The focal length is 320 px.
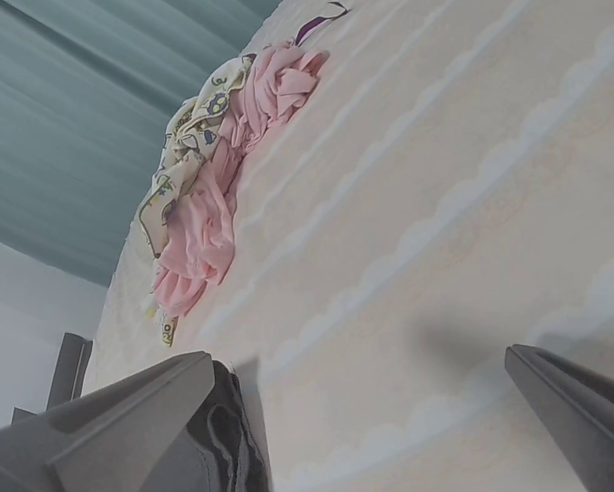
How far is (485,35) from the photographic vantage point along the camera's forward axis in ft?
0.515

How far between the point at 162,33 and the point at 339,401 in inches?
65.99

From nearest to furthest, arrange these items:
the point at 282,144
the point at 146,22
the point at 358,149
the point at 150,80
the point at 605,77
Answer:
the point at 605,77
the point at 358,149
the point at 282,144
the point at 146,22
the point at 150,80

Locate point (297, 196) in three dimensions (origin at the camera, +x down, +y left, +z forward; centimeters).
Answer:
(-4.1, 0.9, 27.1)

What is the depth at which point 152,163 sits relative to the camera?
5.755 feet

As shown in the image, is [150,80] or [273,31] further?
[150,80]

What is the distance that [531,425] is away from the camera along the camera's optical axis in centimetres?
8.8

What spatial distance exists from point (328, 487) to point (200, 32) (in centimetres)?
166.6

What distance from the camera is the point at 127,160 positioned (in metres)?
1.718

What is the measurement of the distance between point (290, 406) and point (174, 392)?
12.0 cm

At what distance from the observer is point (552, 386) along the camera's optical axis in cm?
6.3

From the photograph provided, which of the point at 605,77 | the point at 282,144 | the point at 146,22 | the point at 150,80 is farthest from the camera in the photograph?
the point at 150,80

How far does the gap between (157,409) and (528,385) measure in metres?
0.098

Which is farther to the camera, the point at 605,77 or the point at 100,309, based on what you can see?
the point at 100,309

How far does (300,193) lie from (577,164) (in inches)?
8.08

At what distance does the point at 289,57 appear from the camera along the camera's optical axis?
34.1cm

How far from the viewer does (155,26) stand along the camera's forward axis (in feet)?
4.018

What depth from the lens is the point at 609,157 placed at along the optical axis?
3.49 inches

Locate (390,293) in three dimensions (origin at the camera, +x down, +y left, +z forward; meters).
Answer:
(0.024, -0.042, 0.160)

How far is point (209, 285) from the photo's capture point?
1.173 ft

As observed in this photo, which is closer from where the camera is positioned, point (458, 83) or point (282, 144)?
point (458, 83)

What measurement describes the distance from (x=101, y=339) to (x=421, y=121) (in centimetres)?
113.7

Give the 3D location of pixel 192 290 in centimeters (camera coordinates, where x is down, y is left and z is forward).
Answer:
(5.2, 13.1, 36.6)
